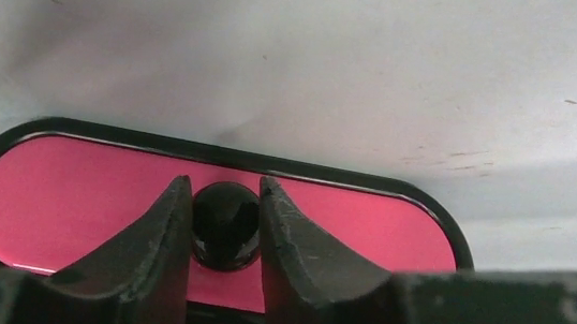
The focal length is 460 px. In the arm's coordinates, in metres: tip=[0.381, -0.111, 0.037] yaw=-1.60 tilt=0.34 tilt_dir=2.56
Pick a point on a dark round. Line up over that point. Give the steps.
Dark round: at (226, 202)
Going straight down, the gripper lands at: (226, 181)
Error right in the image ≈ 0.001 m
Error up in the image ≈ 0.000 m
Image right, in the arm's axes = (cos(yaw), sin(yaw)) = (cos(-1.60), sin(-1.60)) = (-0.029, -1.000)
Image up, in the arm's axes = (-sin(yaw), cos(yaw)) = (1.000, -0.029)
Move = error right * image right + error up * image up = 0.001 * (-0.029, -1.000) + 0.000 * (1.000, -0.029) = (0.000, -0.001) m
Target = tip + move = (0.381, -0.111) + (0.000, -0.001) = (0.381, -0.112) m
Length of the move = sqrt(0.000^2 + (-0.001)^2) = 0.001 m
Lined up before the move (within 0.02 m)? 0.001 < 0.02, so yes
